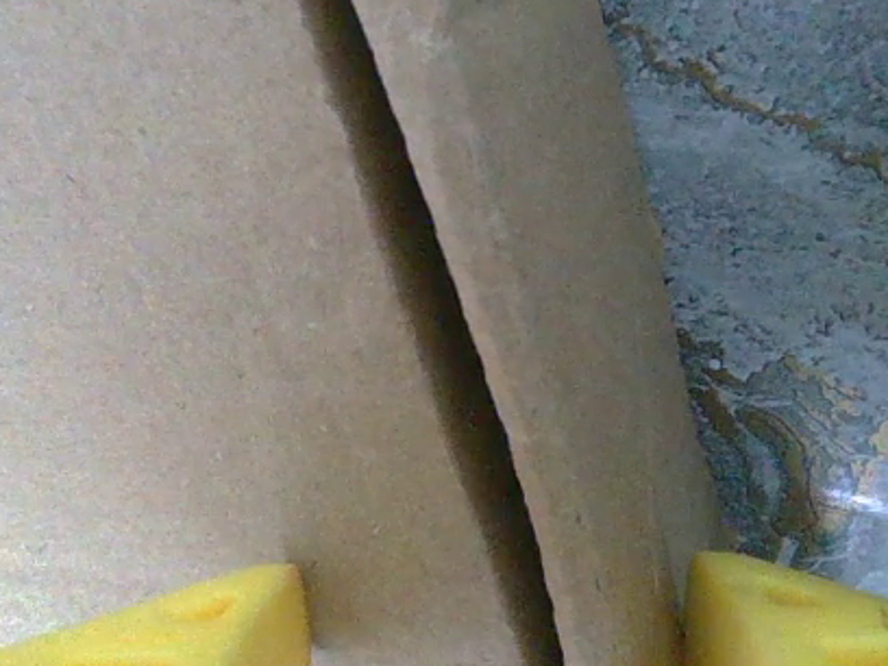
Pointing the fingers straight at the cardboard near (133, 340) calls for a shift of 0.044 m to the left and 0.021 m up.
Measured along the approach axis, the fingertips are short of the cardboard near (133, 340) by 0.021 m.
